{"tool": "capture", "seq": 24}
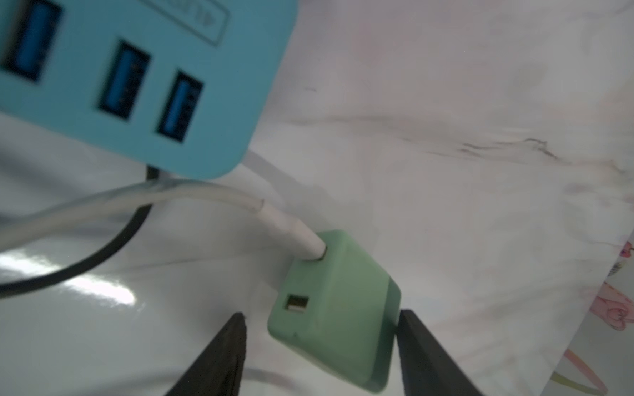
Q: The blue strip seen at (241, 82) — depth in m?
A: 0.054
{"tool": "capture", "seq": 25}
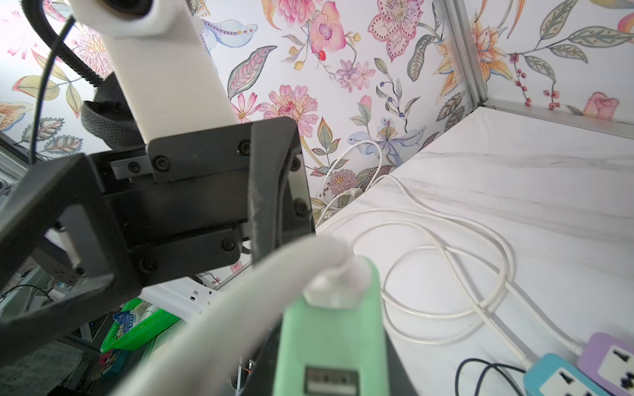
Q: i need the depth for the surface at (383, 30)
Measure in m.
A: 0.589
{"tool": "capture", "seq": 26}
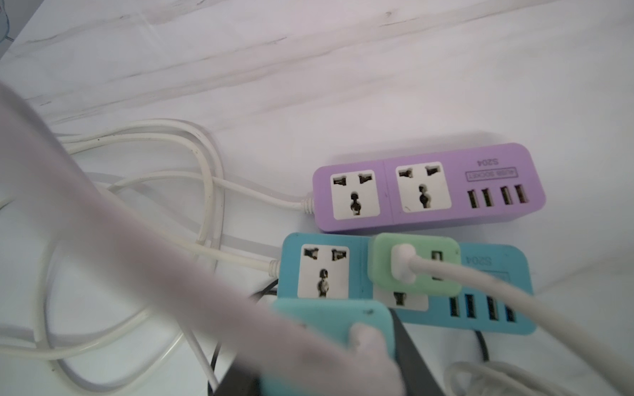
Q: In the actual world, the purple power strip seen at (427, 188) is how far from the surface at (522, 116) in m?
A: 0.123
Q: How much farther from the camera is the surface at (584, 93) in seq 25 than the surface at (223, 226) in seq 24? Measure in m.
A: 0.356
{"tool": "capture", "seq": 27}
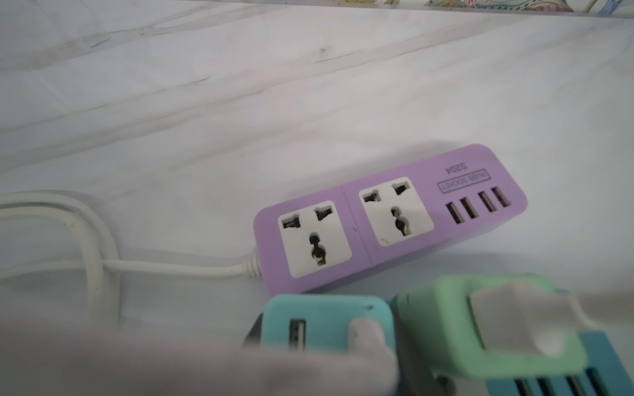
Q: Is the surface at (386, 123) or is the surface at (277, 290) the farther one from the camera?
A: surface at (386, 123)
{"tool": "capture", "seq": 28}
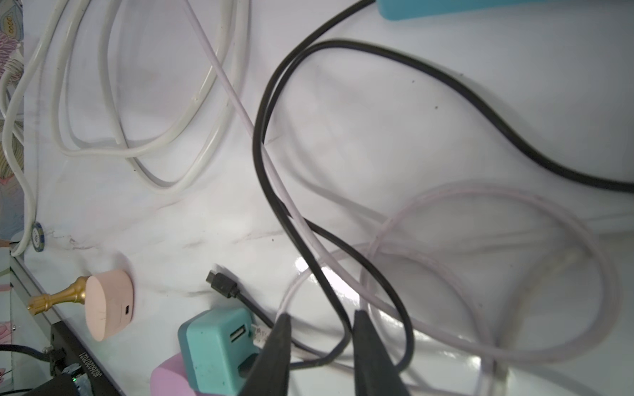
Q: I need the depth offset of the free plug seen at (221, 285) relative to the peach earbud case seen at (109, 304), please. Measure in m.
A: -0.049
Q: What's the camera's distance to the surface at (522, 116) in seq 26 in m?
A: 0.208
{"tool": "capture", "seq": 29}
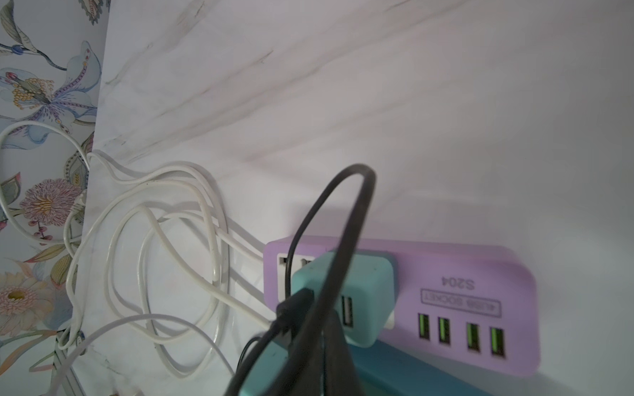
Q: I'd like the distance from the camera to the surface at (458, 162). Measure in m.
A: 0.141
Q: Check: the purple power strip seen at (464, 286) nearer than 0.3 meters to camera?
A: yes
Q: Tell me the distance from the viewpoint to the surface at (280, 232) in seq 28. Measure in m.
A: 0.146
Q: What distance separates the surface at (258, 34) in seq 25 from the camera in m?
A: 0.546
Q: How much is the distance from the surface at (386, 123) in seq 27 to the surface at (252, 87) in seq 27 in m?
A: 0.115
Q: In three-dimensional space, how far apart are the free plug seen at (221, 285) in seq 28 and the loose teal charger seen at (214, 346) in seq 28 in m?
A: 0.035
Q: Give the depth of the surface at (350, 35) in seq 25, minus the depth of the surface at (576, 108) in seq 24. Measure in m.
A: 0.398
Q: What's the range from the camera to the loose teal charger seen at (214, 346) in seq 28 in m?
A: 0.143
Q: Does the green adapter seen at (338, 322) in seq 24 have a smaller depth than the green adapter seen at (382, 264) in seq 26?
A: yes
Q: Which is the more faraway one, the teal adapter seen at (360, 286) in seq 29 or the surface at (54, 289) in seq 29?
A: surface at (54, 289) in seq 29
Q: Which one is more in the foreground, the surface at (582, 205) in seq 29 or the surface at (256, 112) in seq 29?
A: surface at (582, 205) in seq 29
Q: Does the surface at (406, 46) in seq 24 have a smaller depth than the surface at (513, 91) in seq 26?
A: yes
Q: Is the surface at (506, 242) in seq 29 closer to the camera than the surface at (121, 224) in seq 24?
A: no
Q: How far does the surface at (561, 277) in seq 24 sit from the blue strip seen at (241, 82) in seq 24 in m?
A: 0.354
